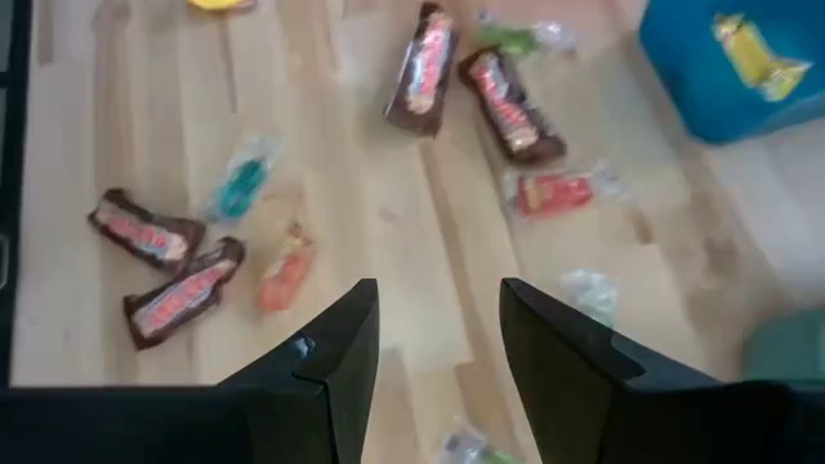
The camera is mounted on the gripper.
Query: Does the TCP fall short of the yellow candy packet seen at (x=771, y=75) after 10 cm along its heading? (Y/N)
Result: Y
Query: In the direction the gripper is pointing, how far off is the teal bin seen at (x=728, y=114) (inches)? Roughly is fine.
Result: Around 6 in to go.
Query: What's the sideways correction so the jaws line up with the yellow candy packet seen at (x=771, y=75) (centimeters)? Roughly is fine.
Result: It's 22 cm to the right.
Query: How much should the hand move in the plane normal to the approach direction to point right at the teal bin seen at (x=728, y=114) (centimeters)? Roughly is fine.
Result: Move 17 cm to the right and 3 cm up.
